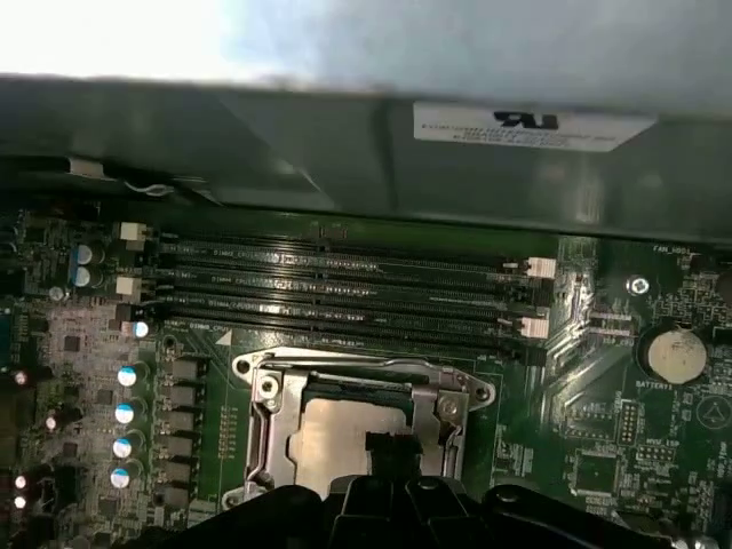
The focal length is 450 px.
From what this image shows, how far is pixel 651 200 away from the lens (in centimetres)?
10.3

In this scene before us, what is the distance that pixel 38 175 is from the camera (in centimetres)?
15.1

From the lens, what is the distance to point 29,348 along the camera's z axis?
19.2cm

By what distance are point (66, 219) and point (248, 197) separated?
0.283ft

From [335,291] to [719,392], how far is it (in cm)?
14.9

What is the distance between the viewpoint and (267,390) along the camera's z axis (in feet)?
0.585

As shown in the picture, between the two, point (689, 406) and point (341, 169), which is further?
point (689, 406)

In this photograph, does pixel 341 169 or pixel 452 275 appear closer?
pixel 341 169

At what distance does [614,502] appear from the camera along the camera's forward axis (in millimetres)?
171

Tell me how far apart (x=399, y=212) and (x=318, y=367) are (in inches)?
2.69

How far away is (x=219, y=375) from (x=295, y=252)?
0.060m

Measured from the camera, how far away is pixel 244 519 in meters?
0.095

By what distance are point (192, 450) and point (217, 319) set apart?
54 mm

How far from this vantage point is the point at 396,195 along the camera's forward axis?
12.8cm

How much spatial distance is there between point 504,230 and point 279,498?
11.8 centimetres

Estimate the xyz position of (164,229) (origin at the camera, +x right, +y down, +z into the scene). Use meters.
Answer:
(-0.082, -0.021, 0.182)

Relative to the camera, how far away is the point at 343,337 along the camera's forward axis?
6.99 inches

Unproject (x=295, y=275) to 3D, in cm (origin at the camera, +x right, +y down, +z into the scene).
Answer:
(-2.8, -0.2, 17.9)

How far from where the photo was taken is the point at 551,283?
0.538 ft

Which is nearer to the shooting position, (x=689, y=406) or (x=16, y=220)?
(x=689, y=406)

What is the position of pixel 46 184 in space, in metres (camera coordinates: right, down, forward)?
(-0.120, -0.036, 0.168)

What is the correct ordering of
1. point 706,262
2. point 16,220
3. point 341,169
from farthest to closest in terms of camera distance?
point 16,220
point 706,262
point 341,169

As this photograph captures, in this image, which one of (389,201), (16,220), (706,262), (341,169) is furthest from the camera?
(16,220)
